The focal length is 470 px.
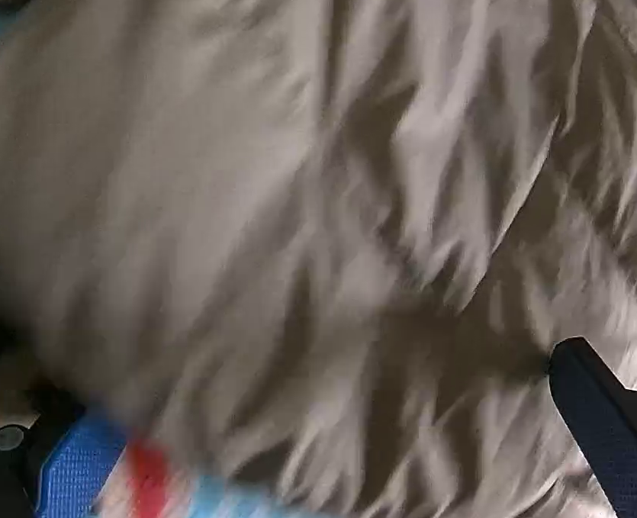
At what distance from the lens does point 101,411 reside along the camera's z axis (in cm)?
8.0

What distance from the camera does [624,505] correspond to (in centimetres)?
7.0

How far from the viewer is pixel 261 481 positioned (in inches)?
3.59

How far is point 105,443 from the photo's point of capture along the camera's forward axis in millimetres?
84

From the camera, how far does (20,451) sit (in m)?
0.065

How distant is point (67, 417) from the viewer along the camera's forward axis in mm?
76
